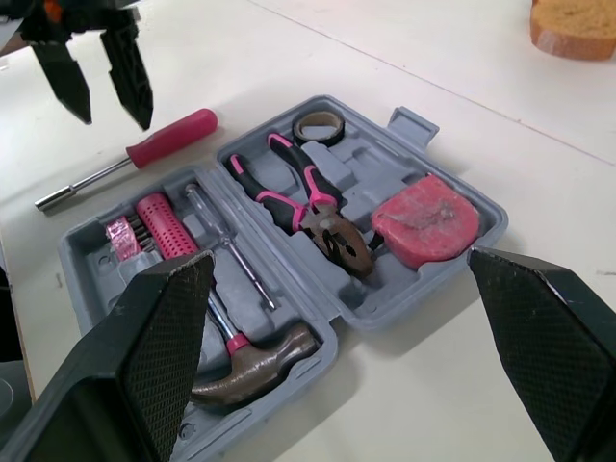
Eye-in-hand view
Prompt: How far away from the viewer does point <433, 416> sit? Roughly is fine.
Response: 19 cm from the camera.

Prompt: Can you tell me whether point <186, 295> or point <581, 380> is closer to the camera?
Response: That's point <581, 380>.

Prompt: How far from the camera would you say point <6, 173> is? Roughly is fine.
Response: About 37 cm.

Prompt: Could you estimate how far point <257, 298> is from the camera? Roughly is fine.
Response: I'd say 22 cm.

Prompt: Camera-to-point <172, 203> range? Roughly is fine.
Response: 29 cm from the camera.

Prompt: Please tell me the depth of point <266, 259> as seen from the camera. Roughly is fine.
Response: It's 24 cm away.

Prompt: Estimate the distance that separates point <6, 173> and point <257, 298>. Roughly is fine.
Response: That's roughly 33 cm.

